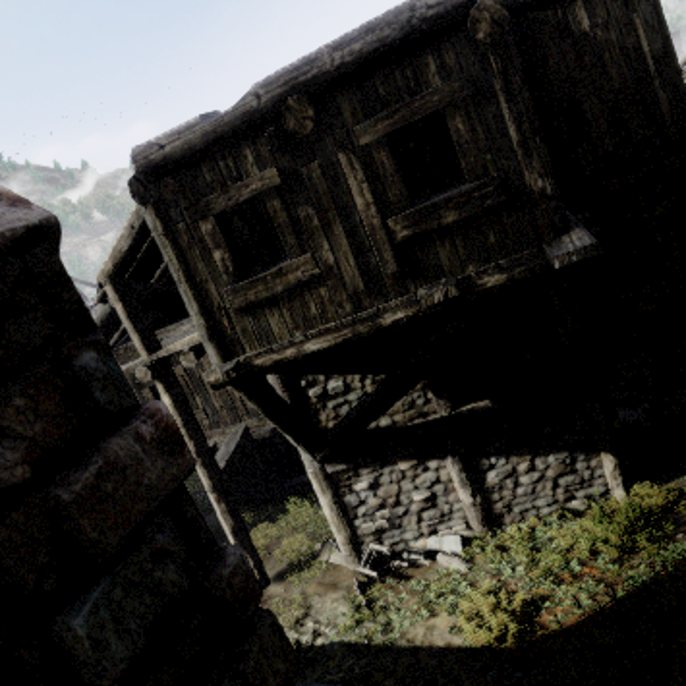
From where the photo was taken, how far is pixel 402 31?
23.7ft

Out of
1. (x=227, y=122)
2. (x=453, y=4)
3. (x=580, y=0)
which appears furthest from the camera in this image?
(x=580, y=0)

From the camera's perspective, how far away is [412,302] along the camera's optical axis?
316 inches

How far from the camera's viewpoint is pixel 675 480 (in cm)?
1087

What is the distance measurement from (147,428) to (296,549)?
11.7m

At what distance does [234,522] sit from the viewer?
39.9ft

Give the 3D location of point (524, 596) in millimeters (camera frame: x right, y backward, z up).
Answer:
(2588, -8737, -3642)

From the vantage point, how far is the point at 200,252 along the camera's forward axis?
8.26 m

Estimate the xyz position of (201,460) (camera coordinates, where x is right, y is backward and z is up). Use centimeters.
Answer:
(-276, -1170, -231)

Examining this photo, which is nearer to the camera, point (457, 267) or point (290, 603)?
point (457, 267)

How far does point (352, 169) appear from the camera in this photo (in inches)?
304

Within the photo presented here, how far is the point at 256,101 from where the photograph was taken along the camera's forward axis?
24.9 ft

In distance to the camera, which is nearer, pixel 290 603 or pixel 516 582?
pixel 516 582

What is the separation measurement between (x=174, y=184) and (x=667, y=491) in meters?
8.84

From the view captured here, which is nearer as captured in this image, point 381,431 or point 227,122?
point 227,122

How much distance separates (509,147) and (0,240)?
247 inches

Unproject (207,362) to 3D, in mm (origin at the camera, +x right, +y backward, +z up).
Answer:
(-3073, -13782, -461)

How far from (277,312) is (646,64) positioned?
607 cm

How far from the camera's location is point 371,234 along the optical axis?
7846 mm

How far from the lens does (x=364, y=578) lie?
11358 millimetres

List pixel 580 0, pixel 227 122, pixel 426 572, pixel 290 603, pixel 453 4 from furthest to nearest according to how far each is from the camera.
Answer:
pixel 290 603
pixel 426 572
pixel 580 0
pixel 227 122
pixel 453 4

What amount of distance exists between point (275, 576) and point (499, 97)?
10064 millimetres

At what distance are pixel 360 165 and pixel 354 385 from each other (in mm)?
4277
